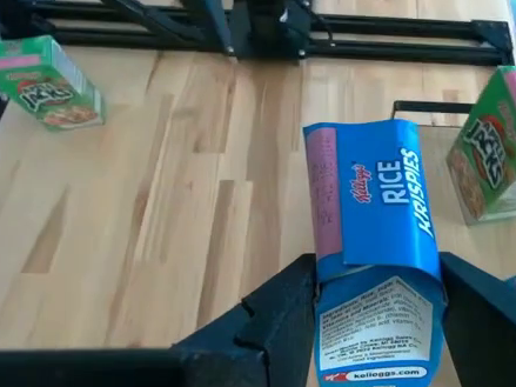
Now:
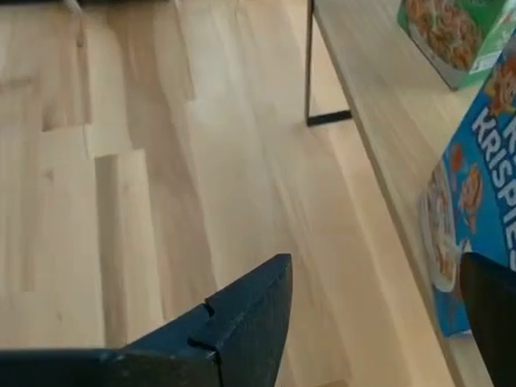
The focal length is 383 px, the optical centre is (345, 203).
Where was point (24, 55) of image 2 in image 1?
[193, 92]
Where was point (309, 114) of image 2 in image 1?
hidden
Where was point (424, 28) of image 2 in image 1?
[459, 176]
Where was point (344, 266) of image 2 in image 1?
hidden
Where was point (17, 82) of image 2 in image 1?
[185, 112]
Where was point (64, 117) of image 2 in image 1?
[208, 144]
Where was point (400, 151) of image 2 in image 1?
hidden
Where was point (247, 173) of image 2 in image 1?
hidden
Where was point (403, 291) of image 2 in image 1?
hidden
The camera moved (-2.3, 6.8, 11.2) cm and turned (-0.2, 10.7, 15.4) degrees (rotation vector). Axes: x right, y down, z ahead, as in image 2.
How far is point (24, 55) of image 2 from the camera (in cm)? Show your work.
In image 1: (193, 92)
Lens distortion: small
Without the rotation = (193, 92) rotated by (0.2, -10.7, -15.4) degrees = (75, 138)
Parallax in y = 138 - 55 = 83 px
Pixels from centre = 138 - 203 = -65 px
Depth = (focal length · move down - pixels from centre · move ahead) / parallax = (383 · 6.8 - (-65) · 11.2) / 83 = (2604.4 - (-728)) / 83 = 3332.4 / 83 = 40.1 cm
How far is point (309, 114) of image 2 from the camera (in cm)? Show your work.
In image 1: hidden, so can't triangulate
Depth ≈ 40.4 cm
